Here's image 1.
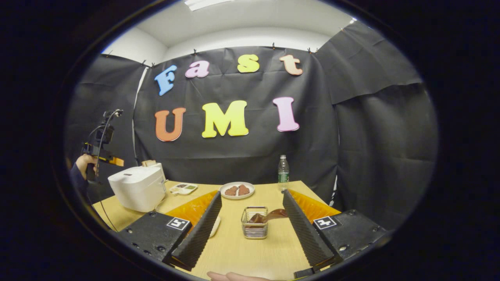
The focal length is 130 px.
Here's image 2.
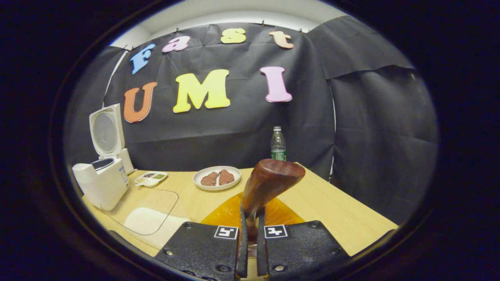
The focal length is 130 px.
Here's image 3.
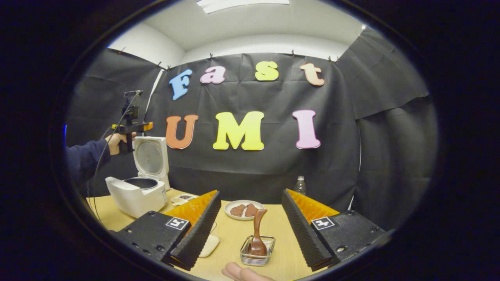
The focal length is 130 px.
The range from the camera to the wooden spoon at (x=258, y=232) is 26 centimetres.
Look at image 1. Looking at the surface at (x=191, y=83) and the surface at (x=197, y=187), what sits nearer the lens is the surface at (x=197, y=187).
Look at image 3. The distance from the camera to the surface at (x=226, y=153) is 83 centimetres.
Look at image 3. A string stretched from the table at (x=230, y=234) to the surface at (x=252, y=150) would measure 58 centimetres.
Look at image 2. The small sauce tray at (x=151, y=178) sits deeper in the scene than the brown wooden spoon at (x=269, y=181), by 37 centimetres.
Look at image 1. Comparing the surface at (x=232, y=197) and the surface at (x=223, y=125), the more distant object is the surface at (x=223, y=125).
